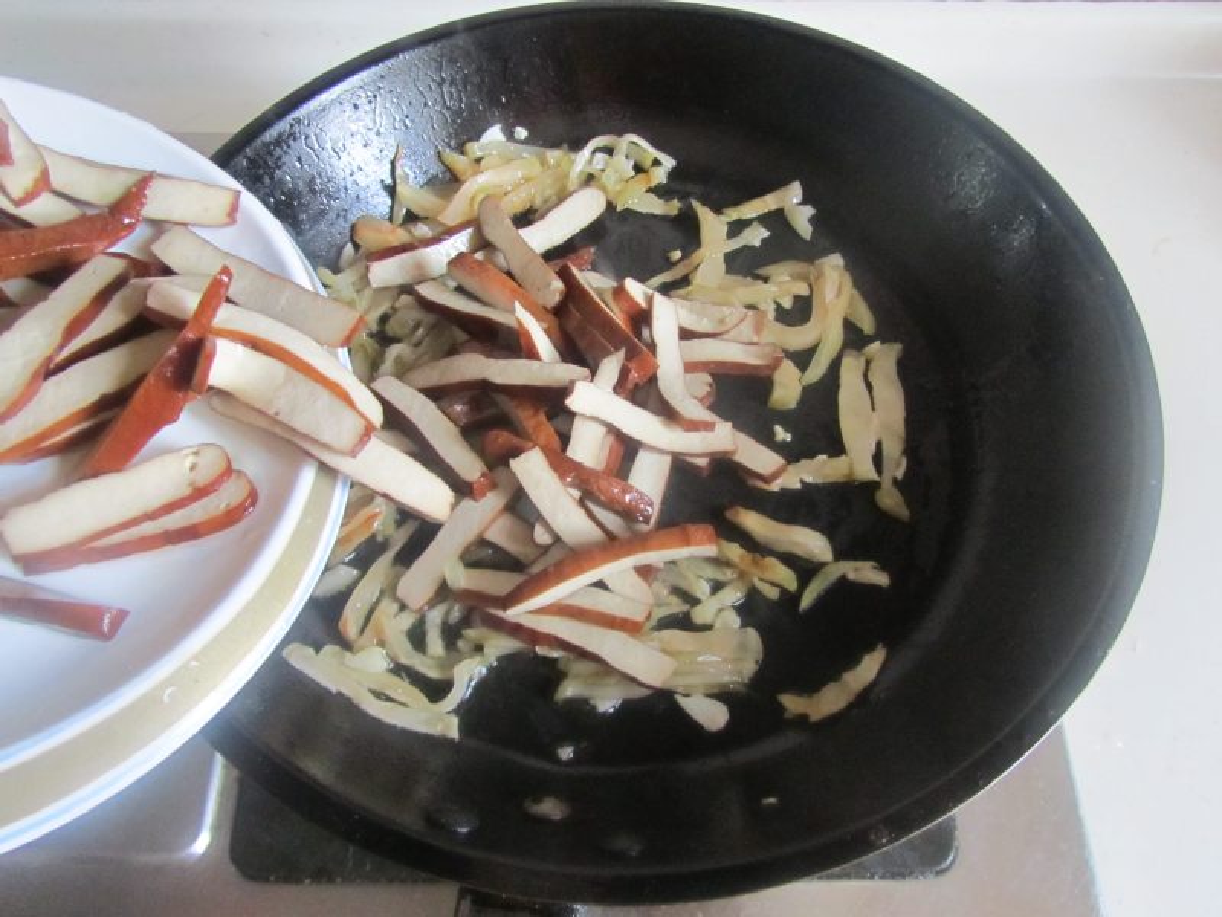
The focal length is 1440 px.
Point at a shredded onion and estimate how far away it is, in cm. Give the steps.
Location: (836, 690)
Opposite edges: (792, 716), (886, 656)
Size in pixels = √((886 − 792)² + (716 − 656)²) = 112 px
True size ≈ 3.2 cm
Distance = focal length × true size ÷ size in pixels = 1440 × 3.2 ÷ 112 = 41.1 cm
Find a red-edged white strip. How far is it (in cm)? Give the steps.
Location: (358, 468)
Opposite edges: (208, 398), (452, 505)
Size in pixels = √((452 − 208)² + (505 − 398)²) = 266 px
True size ≈ 7.2 cm
Distance = focal length × true size ÷ size in pixels = 1440 × 7.2 ÷ 266 = 39.0 cm
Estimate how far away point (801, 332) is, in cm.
47.6
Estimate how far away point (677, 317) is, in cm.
45.4
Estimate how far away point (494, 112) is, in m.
0.511
